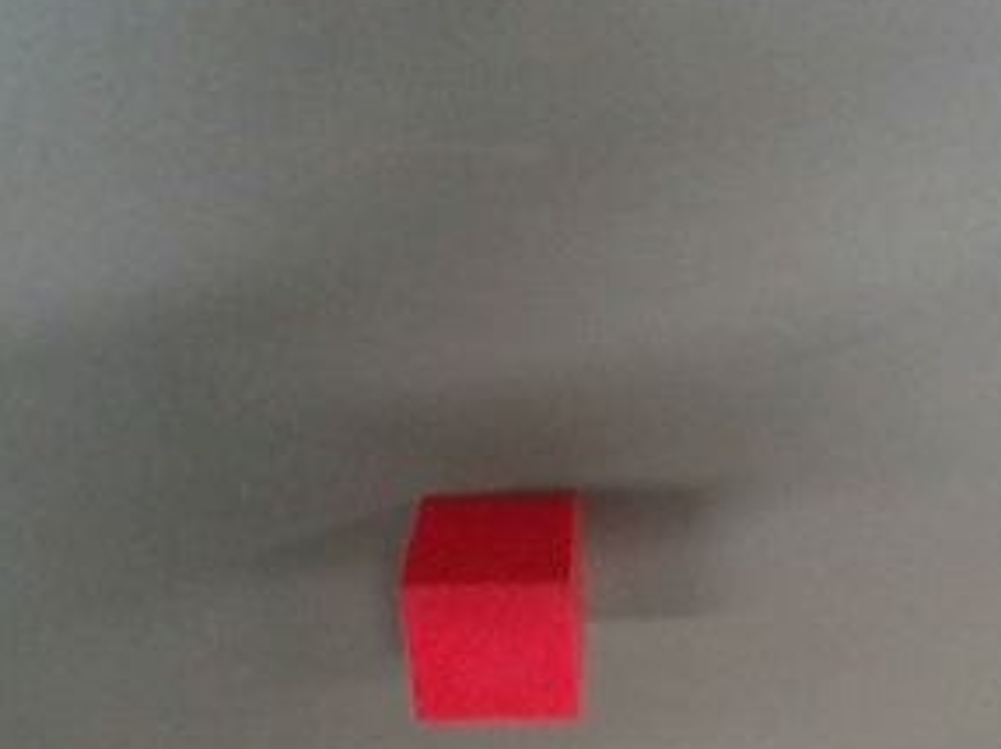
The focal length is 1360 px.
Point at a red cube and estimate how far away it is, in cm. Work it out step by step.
Location: (491, 561)
Edge pixels: (491, 498), (491, 719)
Apparent size = 719 − 498 = 221 px
Real size ≈ 4.7 cm
Depth = focal length × real size / apparent size = 1360 × 4.7 / 221 = 28.9 cm
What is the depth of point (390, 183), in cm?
26.3
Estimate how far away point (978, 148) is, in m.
0.257
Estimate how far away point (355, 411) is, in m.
0.288
